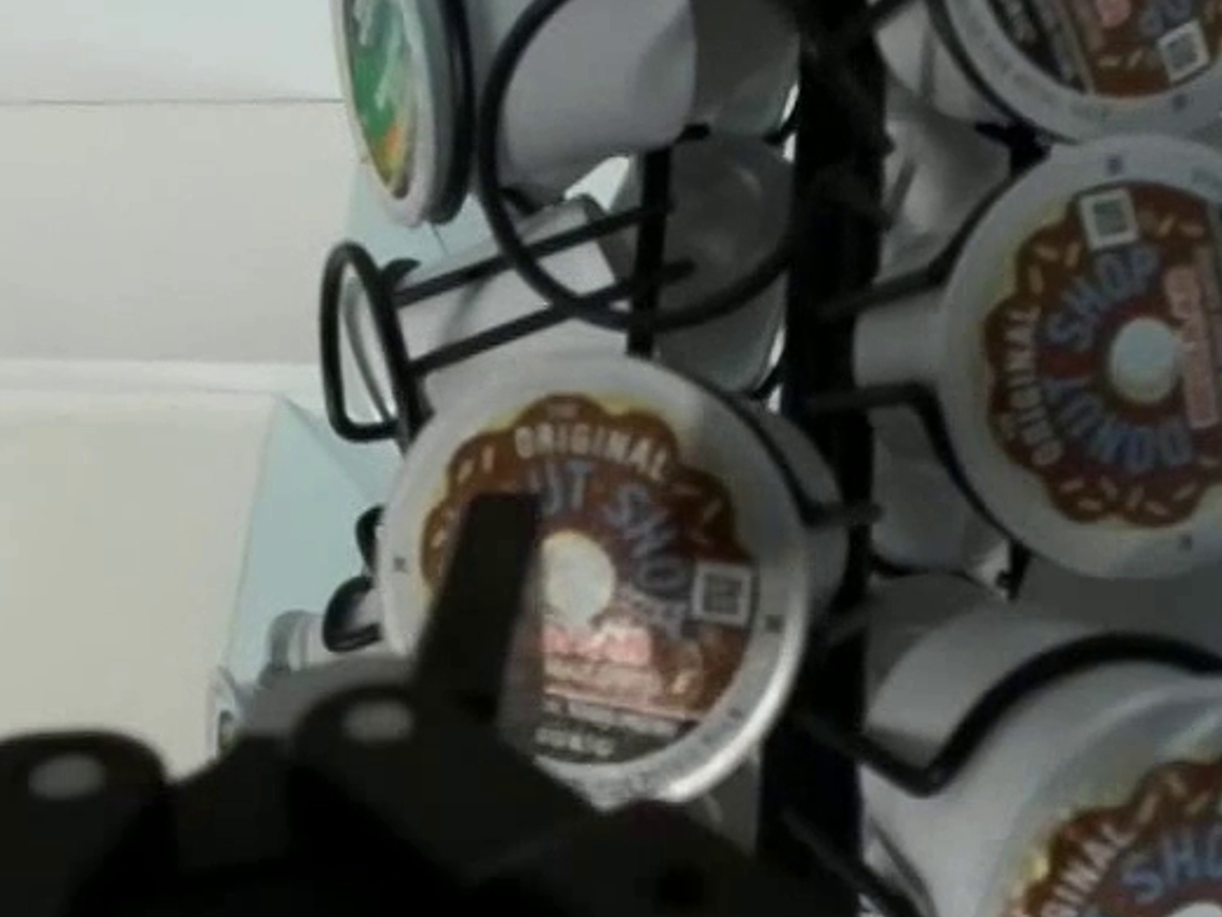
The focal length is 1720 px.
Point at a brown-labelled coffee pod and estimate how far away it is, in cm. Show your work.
Position in the image: (669, 632)
Edges: (428, 424), (786, 697)
Apparent size = sqrt((786 - 428)^2 + (697 - 424)^2) = 450 px
Actual size ≈ 4.9 cm
Depth = focal length * actual size / apparent size = 1720 * 4.9 / 450 = 18.7 cm
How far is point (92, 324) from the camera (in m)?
0.58
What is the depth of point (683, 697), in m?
0.18
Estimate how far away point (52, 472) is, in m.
0.58
